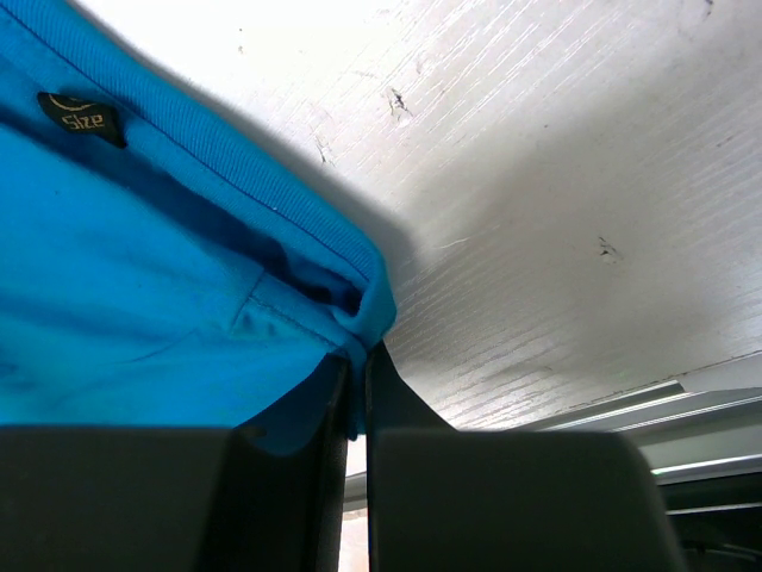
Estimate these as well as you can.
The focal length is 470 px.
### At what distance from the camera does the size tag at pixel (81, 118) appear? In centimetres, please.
Approx. 10.6 centimetres.

